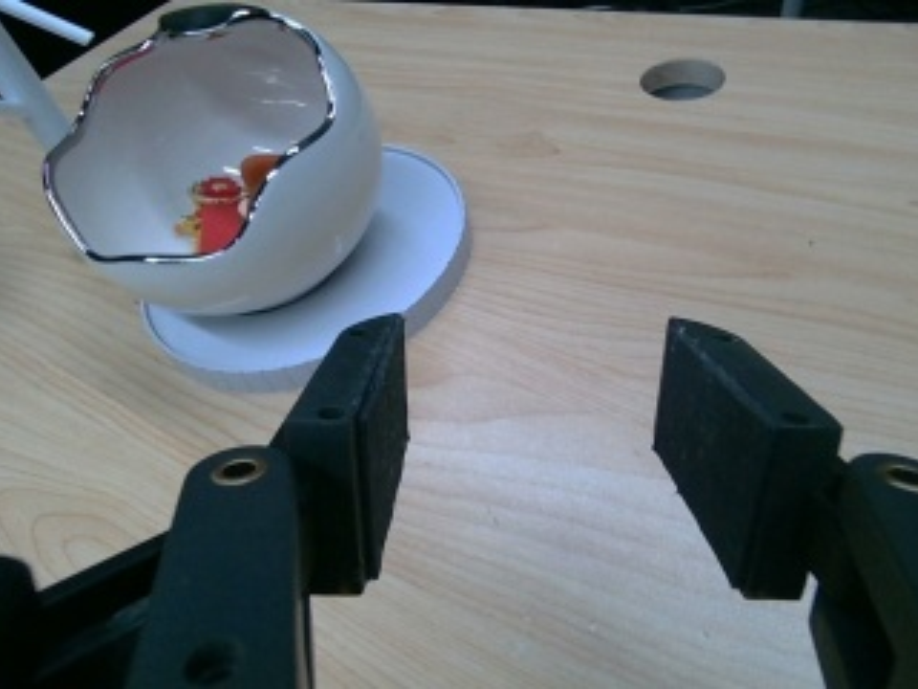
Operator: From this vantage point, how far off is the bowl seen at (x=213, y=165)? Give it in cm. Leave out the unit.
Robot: 31.8
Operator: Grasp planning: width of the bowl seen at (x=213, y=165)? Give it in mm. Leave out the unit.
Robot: 123
